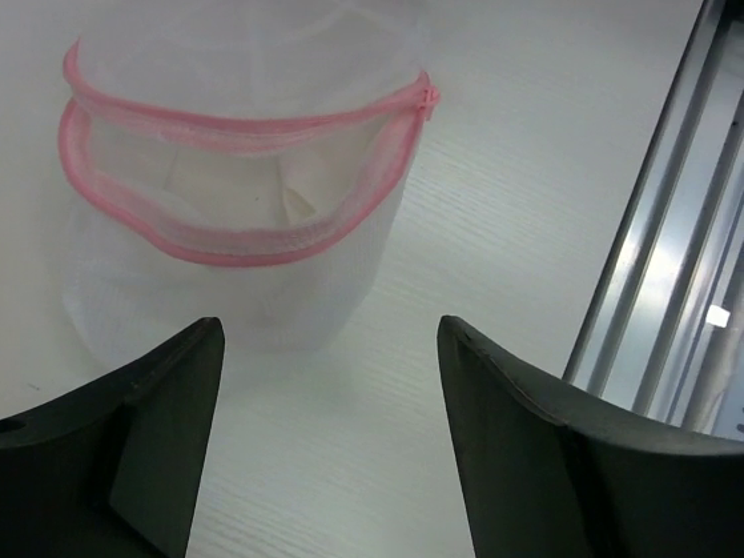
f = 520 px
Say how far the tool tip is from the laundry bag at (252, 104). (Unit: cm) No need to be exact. approx. 20cm
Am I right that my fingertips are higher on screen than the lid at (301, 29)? no
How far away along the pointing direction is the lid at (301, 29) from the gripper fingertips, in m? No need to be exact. approx. 0.23m
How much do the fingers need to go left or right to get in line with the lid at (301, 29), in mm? 18mm to the left
